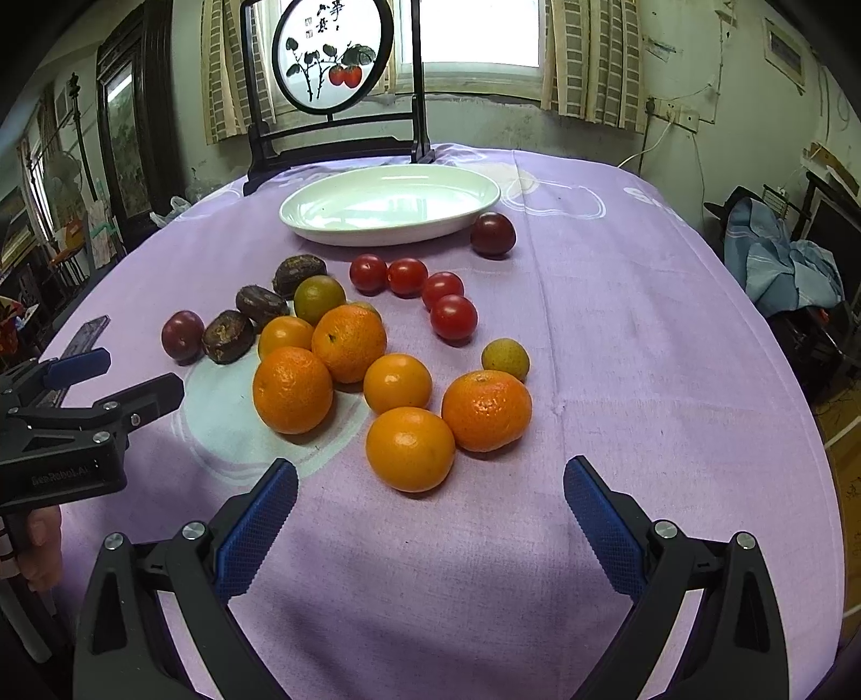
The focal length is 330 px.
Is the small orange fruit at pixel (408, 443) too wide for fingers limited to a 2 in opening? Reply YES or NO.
NO
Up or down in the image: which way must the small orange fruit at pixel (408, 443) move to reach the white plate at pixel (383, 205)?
up
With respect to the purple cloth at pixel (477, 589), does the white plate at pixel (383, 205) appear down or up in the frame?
up
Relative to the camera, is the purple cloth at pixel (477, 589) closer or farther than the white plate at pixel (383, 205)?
closer
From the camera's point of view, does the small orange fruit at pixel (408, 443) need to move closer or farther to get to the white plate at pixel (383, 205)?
farther
